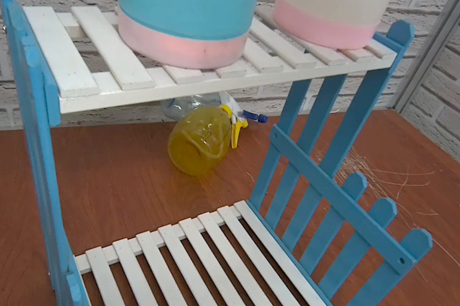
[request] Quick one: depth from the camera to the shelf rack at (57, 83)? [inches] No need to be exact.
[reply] approx. 7 in
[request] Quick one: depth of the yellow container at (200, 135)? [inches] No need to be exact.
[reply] approx. 21 in
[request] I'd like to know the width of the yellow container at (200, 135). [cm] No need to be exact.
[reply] approx. 12 cm
